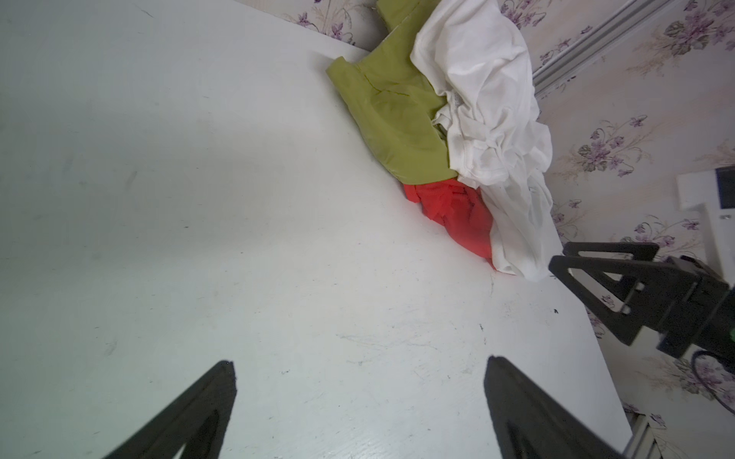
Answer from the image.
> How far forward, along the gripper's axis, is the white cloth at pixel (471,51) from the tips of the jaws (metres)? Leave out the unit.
0.32
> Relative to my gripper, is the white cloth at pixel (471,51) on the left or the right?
right
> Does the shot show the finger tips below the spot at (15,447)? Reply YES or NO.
NO
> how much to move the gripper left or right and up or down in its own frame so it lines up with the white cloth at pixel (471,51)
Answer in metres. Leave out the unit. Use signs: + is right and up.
0.14, 0.13
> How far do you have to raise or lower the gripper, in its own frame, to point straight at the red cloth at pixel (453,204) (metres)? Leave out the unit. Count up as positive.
-0.05
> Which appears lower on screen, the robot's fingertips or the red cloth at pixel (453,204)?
the robot's fingertips
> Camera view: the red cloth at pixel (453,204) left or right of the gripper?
right
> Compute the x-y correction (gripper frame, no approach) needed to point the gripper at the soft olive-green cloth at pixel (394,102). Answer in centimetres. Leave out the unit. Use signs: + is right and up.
5, 7
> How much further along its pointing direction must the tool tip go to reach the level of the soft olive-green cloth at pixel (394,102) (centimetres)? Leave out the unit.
31
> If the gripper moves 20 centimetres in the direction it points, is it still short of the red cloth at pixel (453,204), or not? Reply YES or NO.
YES
